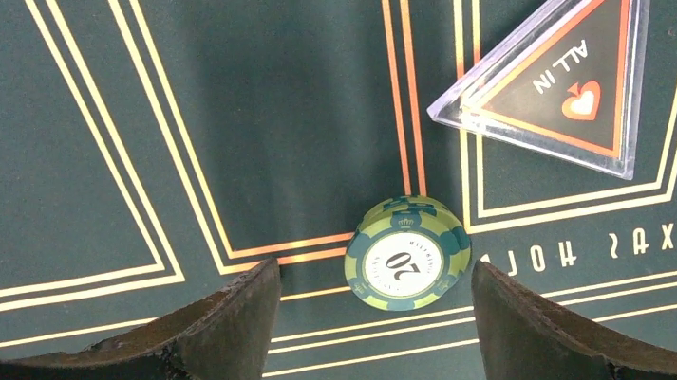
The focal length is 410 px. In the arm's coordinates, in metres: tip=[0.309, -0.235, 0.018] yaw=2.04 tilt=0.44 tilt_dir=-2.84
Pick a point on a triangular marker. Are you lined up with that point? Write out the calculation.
Triangular marker: pixel (547, 97)
Where the gripper would land: (375, 269)
Gap right in the picture ~ 0.050 m
Gap up in the picture ~ 0.062 m
Picture right, in the arm's axes = (cos(yaw), sin(yaw)) = (cos(2.04), sin(2.04)) = (-0.452, 0.892)
Picture up, in the arm's axes = (-sin(yaw), cos(yaw)) = (-0.892, -0.452)
Move = gap right * picture right + gap up * picture up = 0.050 * (-0.452, 0.892) + 0.062 * (-0.892, -0.452) = (-0.078, 0.017) m
Goal = tip + move = (0.309, -0.235) + (-0.078, 0.017) = (0.231, -0.218) m
Distance to move = sqrt((-0.078)**2 + 0.017**2) = 0.080 m
Lined up (within 0.02 m)? 0.080 >= 0.02, so no
